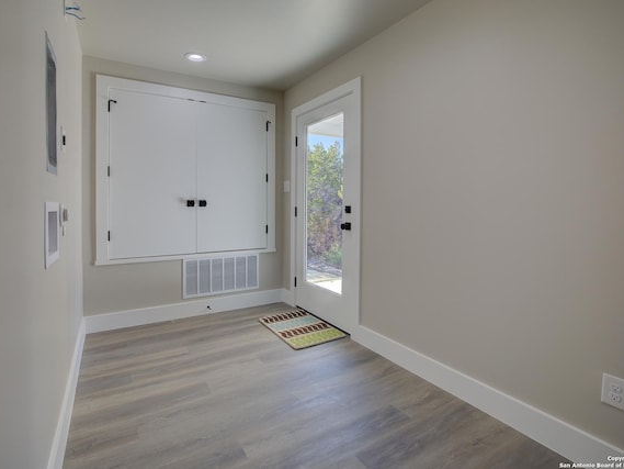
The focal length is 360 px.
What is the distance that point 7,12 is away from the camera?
900 mm

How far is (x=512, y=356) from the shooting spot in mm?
1873

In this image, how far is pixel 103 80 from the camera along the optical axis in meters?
3.02

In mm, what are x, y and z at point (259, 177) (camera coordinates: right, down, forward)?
(-572, -618, 3855)

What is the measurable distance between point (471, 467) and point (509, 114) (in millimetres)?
1674

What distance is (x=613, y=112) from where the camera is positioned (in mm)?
1497

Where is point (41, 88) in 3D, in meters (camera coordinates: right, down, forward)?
(-1.00, -0.54, 1.29)

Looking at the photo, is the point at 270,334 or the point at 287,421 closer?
the point at 287,421

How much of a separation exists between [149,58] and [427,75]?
231cm

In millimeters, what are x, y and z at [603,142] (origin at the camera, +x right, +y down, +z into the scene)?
(1215, -385, 1526)

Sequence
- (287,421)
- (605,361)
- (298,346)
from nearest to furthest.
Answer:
(605,361) → (287,421) → (298,346)

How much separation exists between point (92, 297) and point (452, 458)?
2973 millimetres

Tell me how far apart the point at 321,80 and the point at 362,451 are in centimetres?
292

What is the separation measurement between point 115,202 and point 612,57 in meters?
3.41

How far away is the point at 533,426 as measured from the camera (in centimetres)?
177

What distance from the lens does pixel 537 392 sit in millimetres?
1774

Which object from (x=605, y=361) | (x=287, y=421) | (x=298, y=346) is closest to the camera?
(x=605, y=361)

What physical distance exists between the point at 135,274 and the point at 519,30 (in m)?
3.33

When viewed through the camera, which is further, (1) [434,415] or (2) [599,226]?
(1) [434,415]

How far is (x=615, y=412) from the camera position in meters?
1.52

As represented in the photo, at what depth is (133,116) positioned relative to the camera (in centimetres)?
315

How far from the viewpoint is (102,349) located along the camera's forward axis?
2.71 metres

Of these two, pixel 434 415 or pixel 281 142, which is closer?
pixel 434 415
